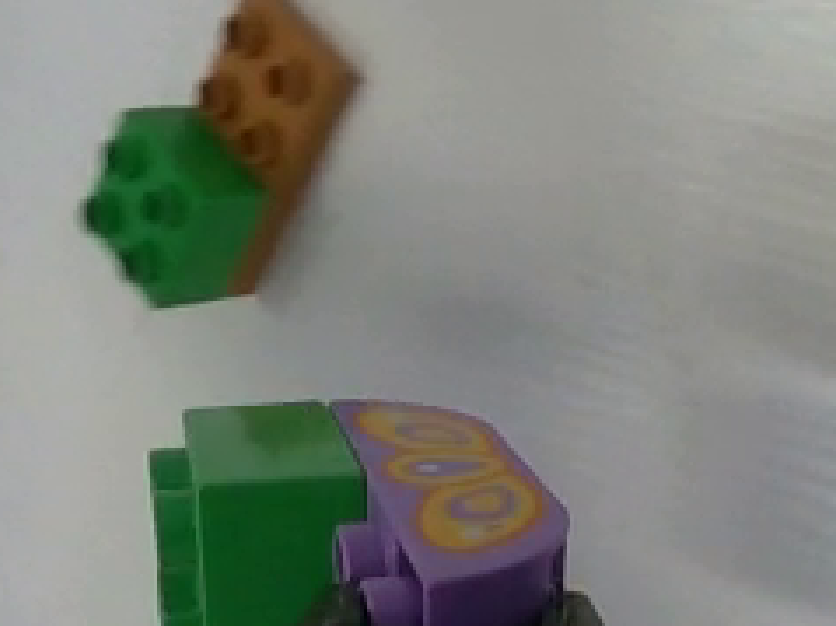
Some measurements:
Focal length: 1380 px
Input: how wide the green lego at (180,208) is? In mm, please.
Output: 39 mm
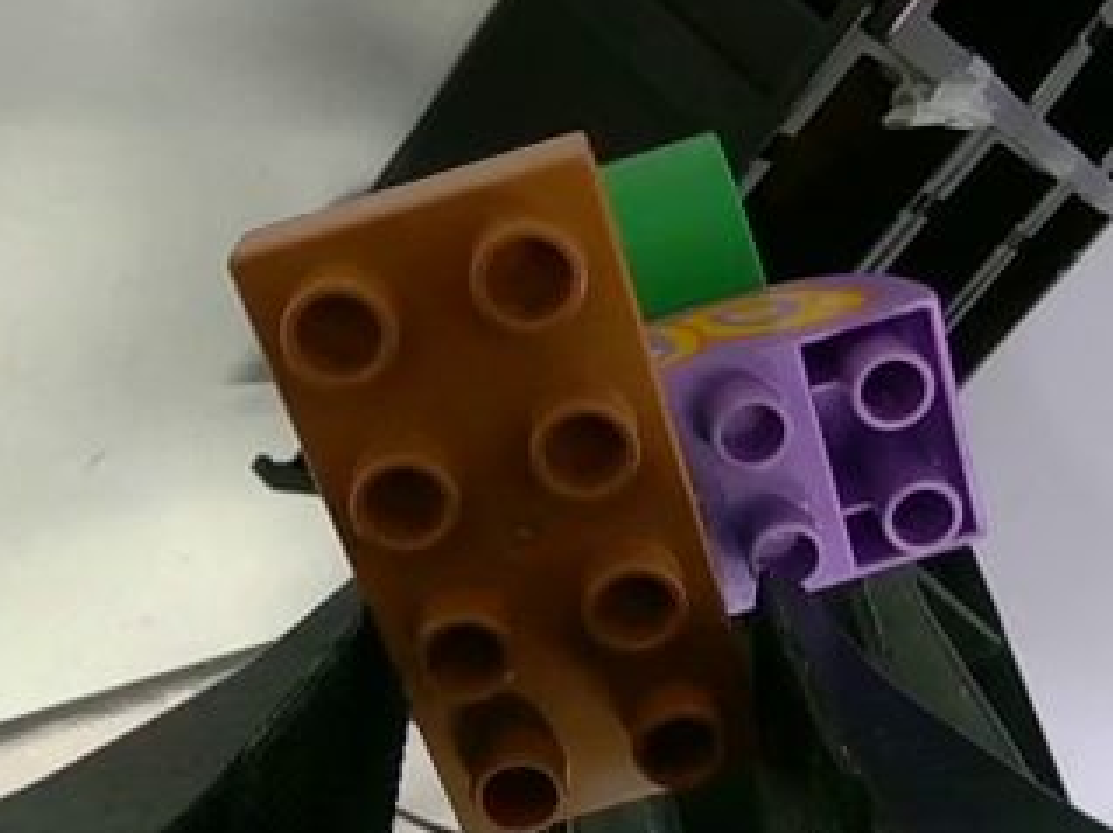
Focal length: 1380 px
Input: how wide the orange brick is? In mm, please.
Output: 30 mm
